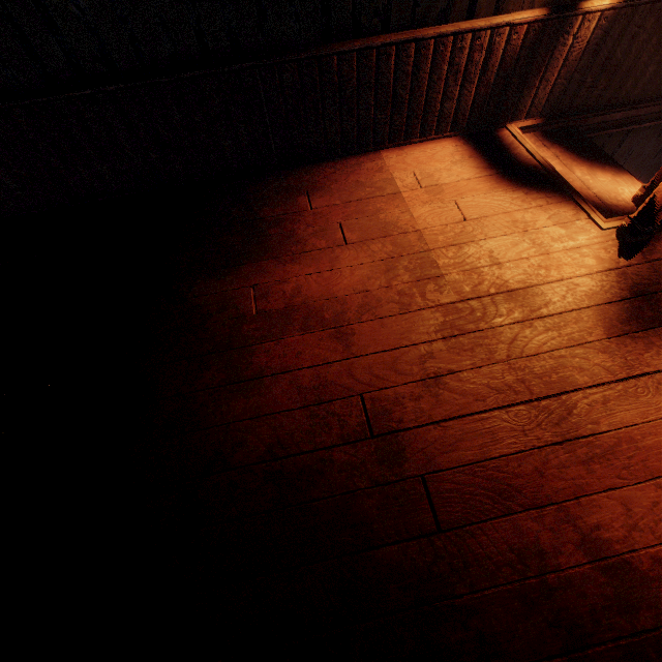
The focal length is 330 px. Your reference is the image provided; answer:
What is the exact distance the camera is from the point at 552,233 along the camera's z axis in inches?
98.9

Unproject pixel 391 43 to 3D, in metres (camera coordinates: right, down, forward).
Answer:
(0.46, -2.20, 2.53)

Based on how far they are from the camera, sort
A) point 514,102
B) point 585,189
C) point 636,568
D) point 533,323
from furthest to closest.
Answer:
point 514,102
point 585,189
point 533,323
point 636,568

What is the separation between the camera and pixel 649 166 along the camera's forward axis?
417 cm

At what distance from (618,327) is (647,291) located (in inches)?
15.9

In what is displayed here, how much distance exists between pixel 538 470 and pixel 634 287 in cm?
150

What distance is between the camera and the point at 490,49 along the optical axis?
2.70 meters

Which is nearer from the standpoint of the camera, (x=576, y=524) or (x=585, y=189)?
(x=576, y=524)

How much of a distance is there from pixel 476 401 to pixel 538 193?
199cm

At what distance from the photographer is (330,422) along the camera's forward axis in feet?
6.13

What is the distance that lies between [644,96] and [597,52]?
94cm

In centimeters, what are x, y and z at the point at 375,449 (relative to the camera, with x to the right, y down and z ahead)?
(24, 64, 178)

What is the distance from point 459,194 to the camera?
9.21 feet

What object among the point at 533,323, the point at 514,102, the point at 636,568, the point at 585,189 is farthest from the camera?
the point at 514,102

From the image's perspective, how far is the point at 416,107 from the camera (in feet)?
9.71

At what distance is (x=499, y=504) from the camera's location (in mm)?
1608

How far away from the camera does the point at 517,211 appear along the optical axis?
266 centimetres

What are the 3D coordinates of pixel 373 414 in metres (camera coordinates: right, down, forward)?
(0.24, 0.47, 1.87)

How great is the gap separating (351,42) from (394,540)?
10.8 ft

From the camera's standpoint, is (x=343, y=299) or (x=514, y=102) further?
(x=514, y=102)

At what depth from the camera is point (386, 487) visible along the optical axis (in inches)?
66.1

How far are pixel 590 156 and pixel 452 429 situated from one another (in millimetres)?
3060
